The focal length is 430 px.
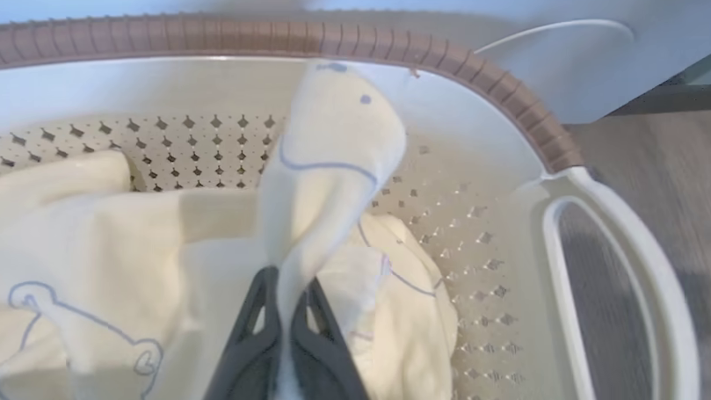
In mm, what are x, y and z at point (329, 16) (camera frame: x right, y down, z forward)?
(-11, -72, 172)

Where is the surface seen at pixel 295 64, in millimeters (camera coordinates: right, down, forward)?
(-24, -53, 172)

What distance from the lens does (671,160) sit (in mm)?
409

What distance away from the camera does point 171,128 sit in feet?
0.633

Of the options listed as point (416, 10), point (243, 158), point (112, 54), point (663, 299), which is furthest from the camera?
point (243, 158)

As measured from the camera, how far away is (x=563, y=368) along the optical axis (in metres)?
0.148

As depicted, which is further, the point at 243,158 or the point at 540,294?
the point at 243,158

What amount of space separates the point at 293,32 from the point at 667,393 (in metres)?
0.161

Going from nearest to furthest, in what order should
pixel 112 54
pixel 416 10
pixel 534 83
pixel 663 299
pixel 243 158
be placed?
pixel 663 299
pixel 112 54
pixel 416 10
pixel 243 158
pixel 534 83

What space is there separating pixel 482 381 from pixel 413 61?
129 mm

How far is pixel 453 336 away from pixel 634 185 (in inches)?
10.89

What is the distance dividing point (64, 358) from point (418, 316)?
0.468 ft

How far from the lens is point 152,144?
19.9 centimetres

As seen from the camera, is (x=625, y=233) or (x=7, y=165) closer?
(x=625, y=233)

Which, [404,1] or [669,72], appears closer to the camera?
[404,1]

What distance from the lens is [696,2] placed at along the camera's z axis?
0.685 feet

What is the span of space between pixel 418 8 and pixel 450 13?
1.6 centimetres

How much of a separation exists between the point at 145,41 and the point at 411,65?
0.100 m

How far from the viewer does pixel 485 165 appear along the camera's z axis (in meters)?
0.174

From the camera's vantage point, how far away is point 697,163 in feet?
1.373

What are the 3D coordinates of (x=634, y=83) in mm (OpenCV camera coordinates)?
(170, -72, 291)

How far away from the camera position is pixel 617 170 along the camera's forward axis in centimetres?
38.7

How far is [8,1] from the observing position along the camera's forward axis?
0.129 m
